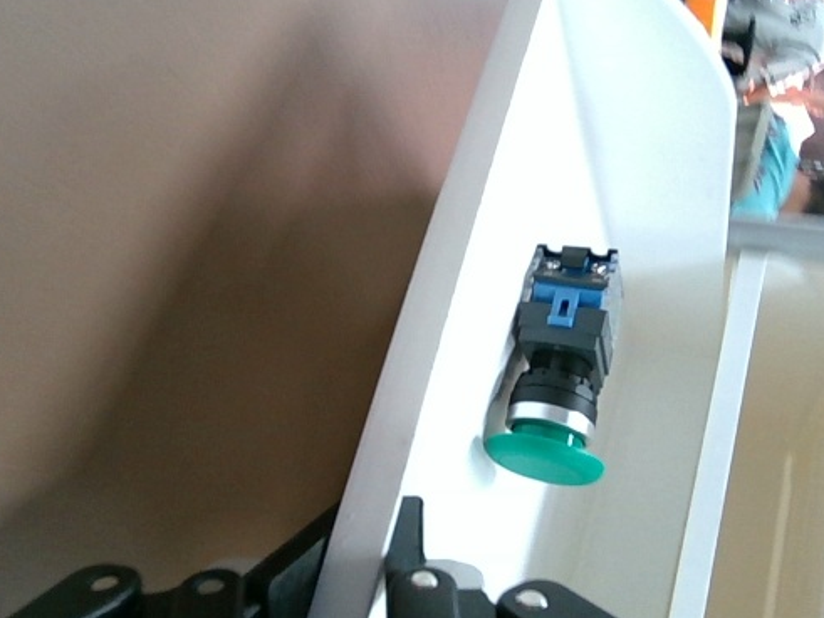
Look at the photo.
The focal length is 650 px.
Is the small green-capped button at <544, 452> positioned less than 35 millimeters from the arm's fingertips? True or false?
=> False
